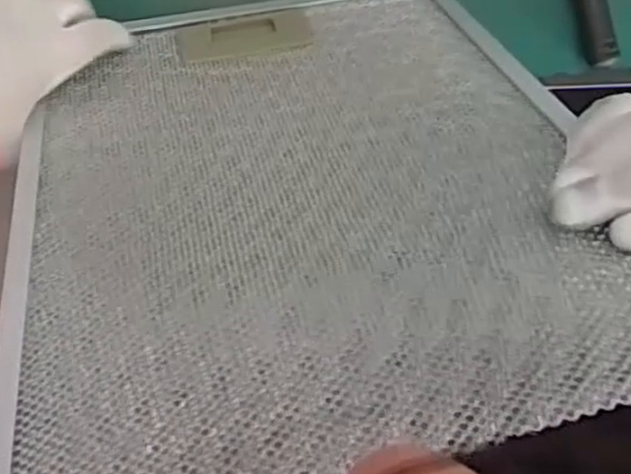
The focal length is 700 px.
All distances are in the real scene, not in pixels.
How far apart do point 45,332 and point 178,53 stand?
0.695ft

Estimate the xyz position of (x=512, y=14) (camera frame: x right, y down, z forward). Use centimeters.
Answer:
(14.7, -16.7, 52.1)

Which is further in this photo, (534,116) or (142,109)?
(142,109)

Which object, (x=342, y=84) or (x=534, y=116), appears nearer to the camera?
(x=534, y=116)

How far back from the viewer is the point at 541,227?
1.019 feet

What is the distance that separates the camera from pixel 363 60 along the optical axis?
0.423m

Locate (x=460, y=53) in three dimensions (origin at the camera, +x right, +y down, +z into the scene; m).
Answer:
(0.086, -0.110, 0.416)

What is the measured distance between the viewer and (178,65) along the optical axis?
1.412ft

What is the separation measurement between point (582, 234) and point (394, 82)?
14.6 centimetres

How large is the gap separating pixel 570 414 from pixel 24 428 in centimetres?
19.6

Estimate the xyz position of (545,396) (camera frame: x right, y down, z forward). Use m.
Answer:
(0.076, 0.051, 0.251)

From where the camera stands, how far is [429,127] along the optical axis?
0.369m

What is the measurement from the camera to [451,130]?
365 mm

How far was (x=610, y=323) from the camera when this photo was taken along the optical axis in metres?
0.269

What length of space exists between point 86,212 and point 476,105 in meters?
0.210

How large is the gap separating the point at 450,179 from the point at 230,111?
0.134 metres

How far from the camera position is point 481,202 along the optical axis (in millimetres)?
328

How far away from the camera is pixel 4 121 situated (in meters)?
0.385

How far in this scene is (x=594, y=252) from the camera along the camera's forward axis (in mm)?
296

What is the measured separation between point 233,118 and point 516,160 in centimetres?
15.3
